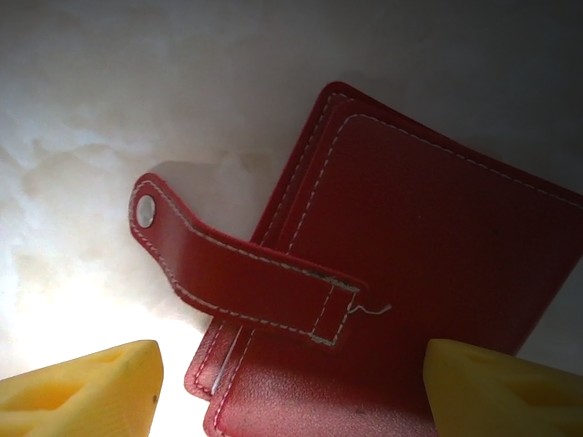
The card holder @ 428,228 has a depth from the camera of 8.9 cm.
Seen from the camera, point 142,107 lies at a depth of 11.1 cm.
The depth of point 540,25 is 9.5 cm.
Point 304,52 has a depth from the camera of 10.3 cm.
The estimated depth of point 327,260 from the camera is 9.2 cm.
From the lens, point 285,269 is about 8.9 cm away.
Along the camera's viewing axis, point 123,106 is 11.1 cm out.
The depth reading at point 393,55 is 10.0 cm.
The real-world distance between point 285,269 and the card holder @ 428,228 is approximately 3.7 cm.
